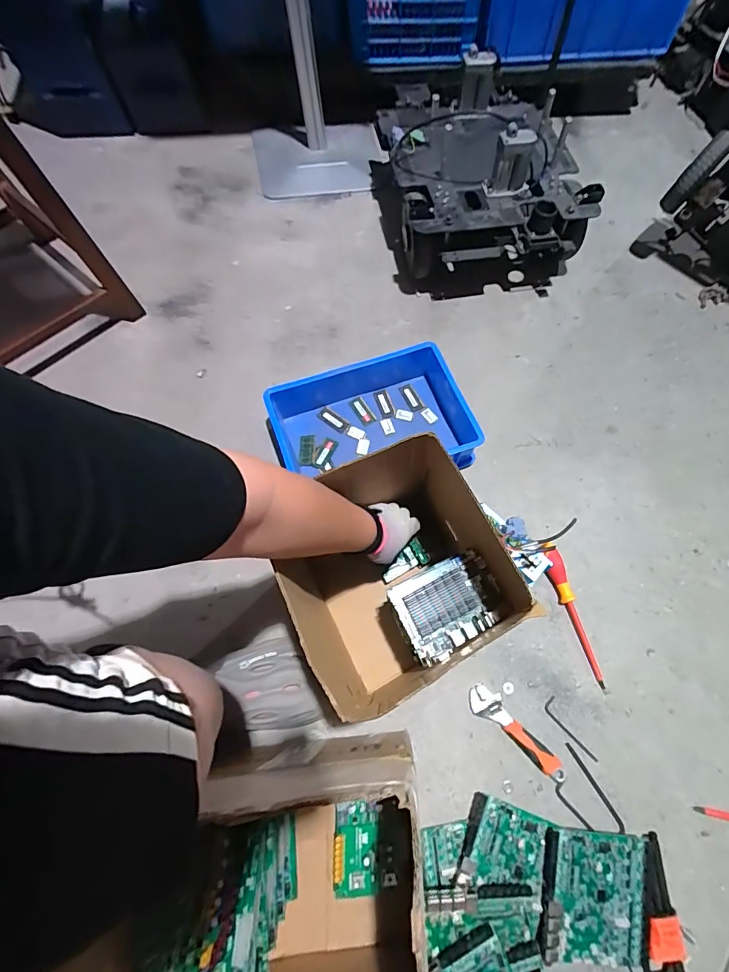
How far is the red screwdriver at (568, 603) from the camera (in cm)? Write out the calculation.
Edges: (552, 544), (603, 691)
Physical size across the line of sight ≈ 27.7 cm
Size in pixels = √((603 − 552)² + (691 − 544)²) = 156 px
Focal length ≈ 420 px
Distance from the camera = focal length × physical size / size in pixels = 420 × 27.7 / 156 = 74.6 cm
